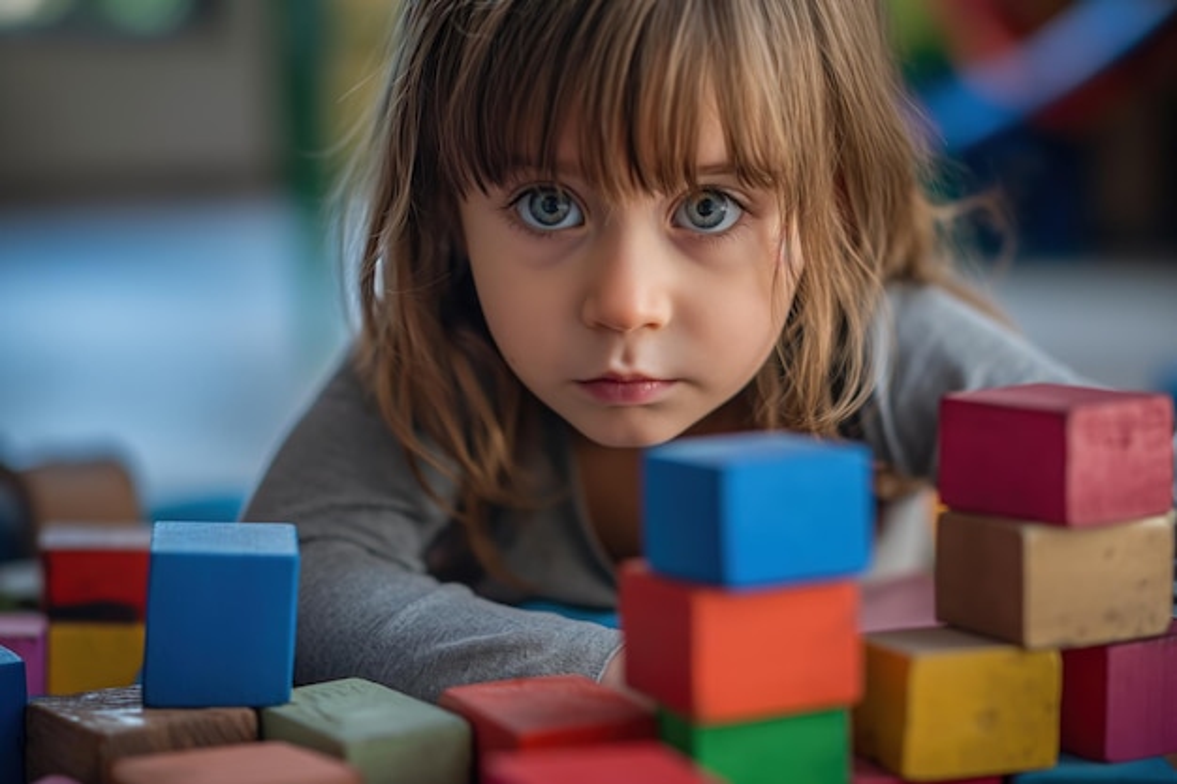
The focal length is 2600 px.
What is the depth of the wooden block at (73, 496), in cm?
105.7
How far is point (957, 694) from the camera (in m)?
0.641
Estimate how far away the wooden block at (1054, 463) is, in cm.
64.8
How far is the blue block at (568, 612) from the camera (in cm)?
93.6
